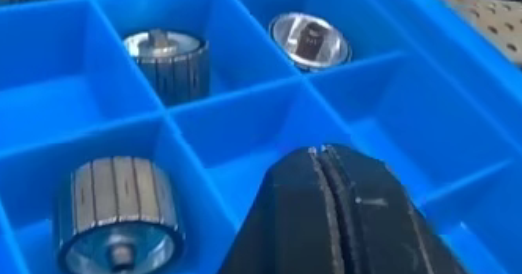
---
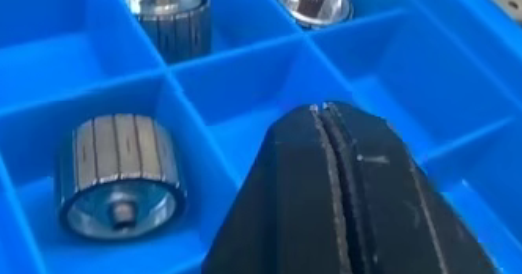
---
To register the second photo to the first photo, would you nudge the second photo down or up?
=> down
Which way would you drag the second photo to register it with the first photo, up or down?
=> down
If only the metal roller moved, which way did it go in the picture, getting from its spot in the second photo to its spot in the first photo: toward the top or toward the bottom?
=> toward the bottom
